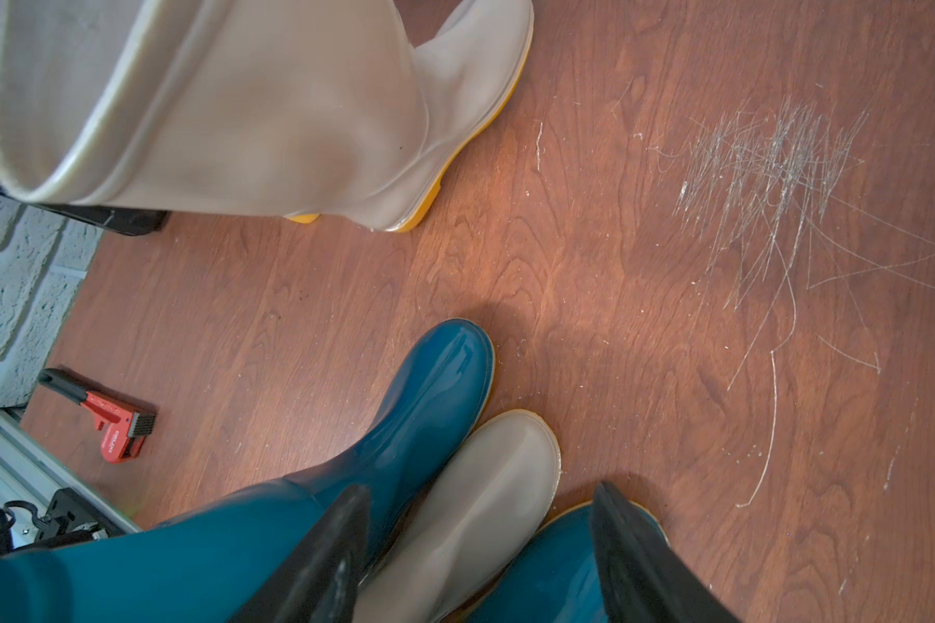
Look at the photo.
Query: The beige boot seen at (x=226, y=107), left of the hand or right of it? Answer in a sentence.
Result: The lateral correction needed for the beige boot seen at (x=226, y=107) is to the left.
Query: How far forward until the jaws are level with the beige boot seen at (x=226, y=107)? Answer in a sentence.
Result: The approach-axis offset between the TCP and the beige boot seen at (x=226, y=107) is 10.2 centimeters.
Query: Vertically, in the tool's frame, how far is it from the tool tip's line to the beige boot seen at (x=226, y=107)? Answer in a sentence.
Result: In the wrist view, the vertical jog that puts the tool tip in line with the beige boot seen at (x=226, y=107) is 9.2 centimeters up.
